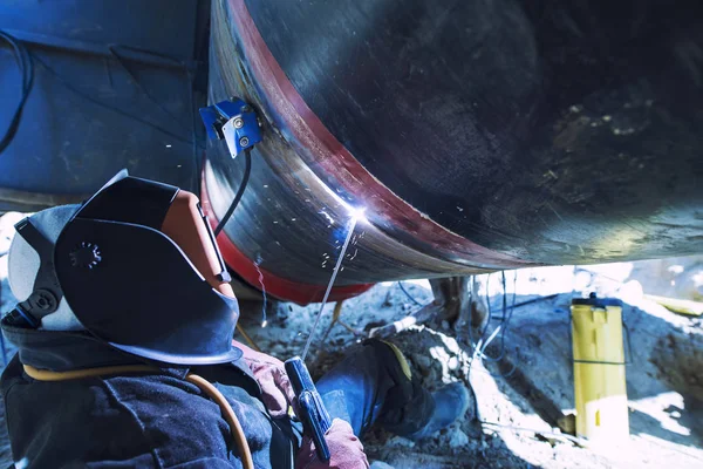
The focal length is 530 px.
Of the welding helmet and the welding electrode holder, which sits deeper in the scene?
a: the welding helmet
b: the welding electrode holder
b

Does the welding helmet measure less than 90 mm from side to side?
a: Yes
b: No
b

Set the gripper width for the welding electrode holder: how wide is it?
a: 24 mm
b: 39 mm
b

How long is the welding helmet?
a: 567 mm
b: 305 mm
c: 1055 mm
d: 164 mm
b

